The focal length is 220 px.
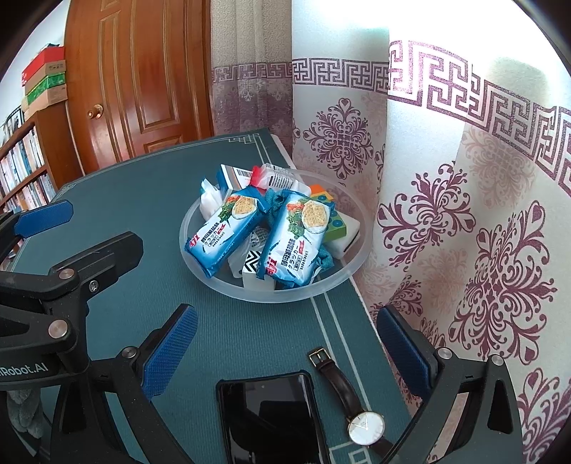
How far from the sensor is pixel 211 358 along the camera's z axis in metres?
0.17

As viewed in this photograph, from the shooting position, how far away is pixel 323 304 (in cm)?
20.8

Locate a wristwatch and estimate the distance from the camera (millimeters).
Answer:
[357, 410], 129 millimeters

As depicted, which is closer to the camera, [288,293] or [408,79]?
[408,79]

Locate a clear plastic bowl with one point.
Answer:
(321, 286)

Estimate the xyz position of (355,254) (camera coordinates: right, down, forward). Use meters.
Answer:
(0.072, 0.013, 0.221)

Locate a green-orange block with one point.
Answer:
(334, 216)

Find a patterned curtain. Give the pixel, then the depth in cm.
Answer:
[464, 214], 17.1 cm

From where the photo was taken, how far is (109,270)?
2.70 inches

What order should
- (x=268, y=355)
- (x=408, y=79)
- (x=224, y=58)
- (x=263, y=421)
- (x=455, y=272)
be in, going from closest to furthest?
(x=408, y=79) < (x=263, y=421) < (x=268, y=355) < (x=455, y=272) < (x=224, y=58)

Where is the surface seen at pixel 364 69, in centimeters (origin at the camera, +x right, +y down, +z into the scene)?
(11.7, -25.7, 23.9)

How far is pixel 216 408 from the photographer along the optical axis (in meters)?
0.14

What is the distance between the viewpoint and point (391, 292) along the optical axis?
0.22 meters

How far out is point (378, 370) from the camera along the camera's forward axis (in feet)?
0.52

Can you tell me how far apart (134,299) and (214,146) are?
1.436 feet

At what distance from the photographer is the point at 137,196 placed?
0.36 meters

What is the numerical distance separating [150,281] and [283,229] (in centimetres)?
17.4

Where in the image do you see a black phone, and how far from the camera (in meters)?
(271, 418), 0.126 meters

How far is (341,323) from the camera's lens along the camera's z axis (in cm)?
19.3

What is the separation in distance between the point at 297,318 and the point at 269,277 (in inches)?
1.88

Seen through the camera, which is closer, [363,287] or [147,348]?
[147,348]

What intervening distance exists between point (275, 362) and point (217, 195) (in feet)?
0.64
